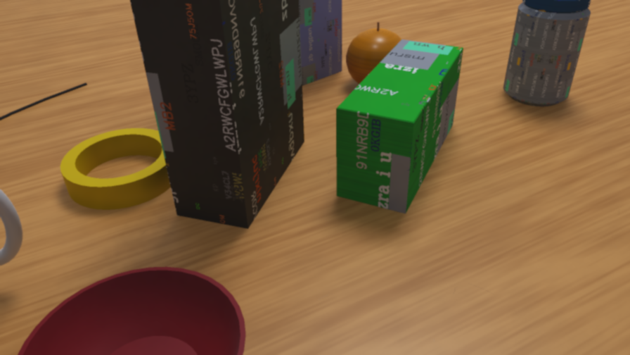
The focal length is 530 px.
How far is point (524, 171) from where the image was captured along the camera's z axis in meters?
0.483

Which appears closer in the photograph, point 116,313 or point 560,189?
point 116,313

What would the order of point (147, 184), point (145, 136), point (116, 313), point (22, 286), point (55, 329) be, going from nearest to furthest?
point (55, 329), point (116, 313), point (22, 286), point (147, 184), point (145, 136)

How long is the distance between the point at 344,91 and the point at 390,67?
0.163 meters

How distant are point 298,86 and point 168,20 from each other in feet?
0.560

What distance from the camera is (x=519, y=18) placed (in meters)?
0.558

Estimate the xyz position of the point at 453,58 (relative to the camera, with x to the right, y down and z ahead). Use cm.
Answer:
(12.8, -11.0, 48.7)

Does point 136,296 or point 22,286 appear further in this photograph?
point 22,286

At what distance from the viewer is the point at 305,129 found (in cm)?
55.8

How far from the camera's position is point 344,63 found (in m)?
0.705

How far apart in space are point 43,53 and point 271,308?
61.2 centimetres

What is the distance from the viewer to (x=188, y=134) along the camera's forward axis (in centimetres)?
38.9

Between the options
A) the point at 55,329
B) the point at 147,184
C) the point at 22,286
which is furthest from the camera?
the point at 147,184

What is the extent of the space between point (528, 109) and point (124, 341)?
0.471m

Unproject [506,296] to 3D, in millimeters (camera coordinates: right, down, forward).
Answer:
(130, 81, 358)

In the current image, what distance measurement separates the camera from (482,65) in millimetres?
687

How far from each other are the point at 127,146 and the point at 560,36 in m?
0.449

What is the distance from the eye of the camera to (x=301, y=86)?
1.638 feet

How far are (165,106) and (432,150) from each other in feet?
0.779

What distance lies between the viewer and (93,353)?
0.319 metres

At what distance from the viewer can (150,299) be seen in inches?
13.33

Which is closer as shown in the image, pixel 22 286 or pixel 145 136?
pixel 22 286

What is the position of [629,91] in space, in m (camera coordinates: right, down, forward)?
(0.366, -0.099, 0.613)
